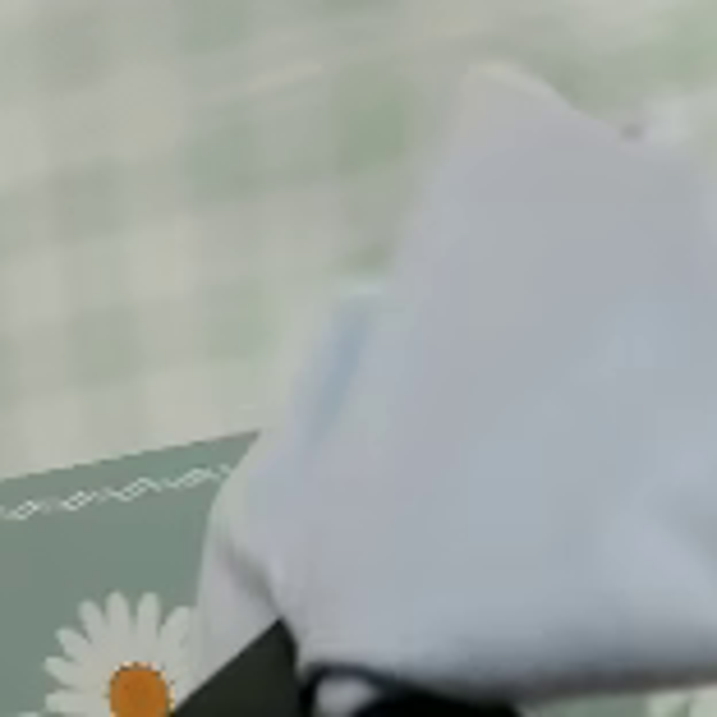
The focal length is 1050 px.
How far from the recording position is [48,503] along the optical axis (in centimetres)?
59.7

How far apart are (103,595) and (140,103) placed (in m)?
0.27

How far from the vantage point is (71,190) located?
0.59 m

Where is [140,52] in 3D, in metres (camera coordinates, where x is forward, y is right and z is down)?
(0.576, -0.118, -0.164)

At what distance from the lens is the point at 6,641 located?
0.59 meters

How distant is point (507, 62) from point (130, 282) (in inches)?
9.10

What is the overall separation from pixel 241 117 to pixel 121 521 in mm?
232

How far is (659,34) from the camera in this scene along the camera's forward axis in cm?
50.6

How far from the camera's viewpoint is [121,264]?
23.06 inches

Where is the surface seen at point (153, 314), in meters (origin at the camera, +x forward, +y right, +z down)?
(0.582, -0.113, -0.024)

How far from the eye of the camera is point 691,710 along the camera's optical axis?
49.3 centimetres

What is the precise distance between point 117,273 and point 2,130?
0.11m

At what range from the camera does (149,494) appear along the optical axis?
1.911 ft

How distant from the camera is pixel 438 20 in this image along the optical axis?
20.99 inches

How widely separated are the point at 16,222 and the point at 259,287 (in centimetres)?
15.2

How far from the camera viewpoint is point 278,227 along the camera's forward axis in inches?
22.07

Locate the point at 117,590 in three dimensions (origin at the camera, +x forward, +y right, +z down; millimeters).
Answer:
(578, -135, 130)

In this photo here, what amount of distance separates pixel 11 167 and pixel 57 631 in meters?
0.27
